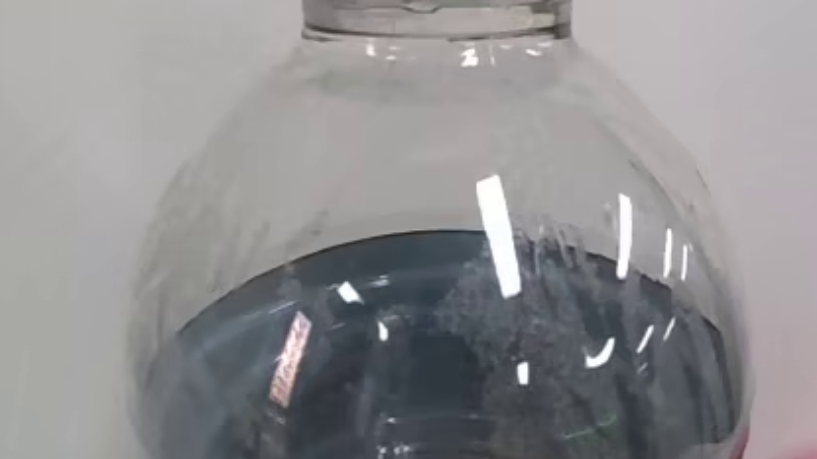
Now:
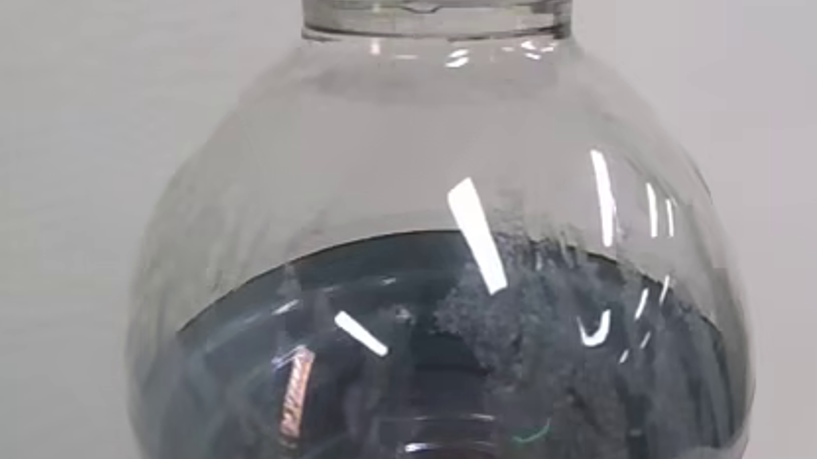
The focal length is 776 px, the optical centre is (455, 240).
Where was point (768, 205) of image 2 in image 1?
out of view
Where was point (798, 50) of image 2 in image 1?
out of view
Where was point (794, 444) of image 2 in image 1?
out of view
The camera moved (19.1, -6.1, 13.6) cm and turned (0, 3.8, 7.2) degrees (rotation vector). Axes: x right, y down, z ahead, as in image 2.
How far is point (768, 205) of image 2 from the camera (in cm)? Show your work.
Match in image 1: out of view, so can't triangulate
Depth ≈ 28.1 cm
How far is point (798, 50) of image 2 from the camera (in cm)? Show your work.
Match in image 1: out of view, so can't triangulate
Depth ≈ 26.9 cm
